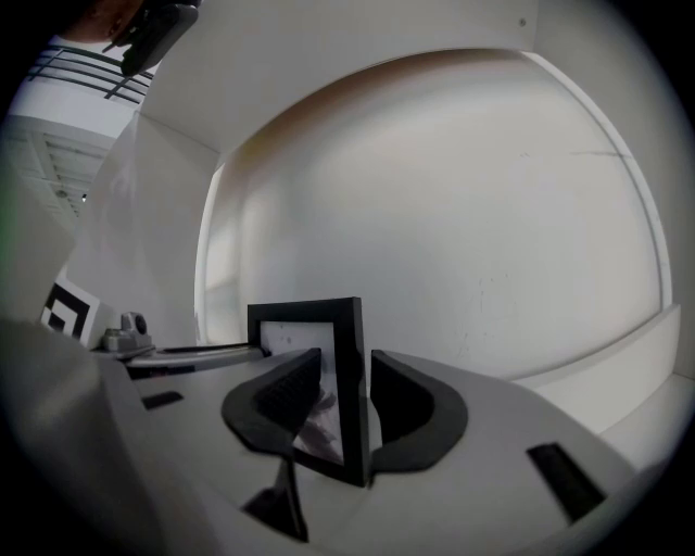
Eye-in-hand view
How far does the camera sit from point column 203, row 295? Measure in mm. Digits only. 424
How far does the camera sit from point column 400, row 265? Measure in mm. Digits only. 158
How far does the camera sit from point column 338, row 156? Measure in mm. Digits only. 217
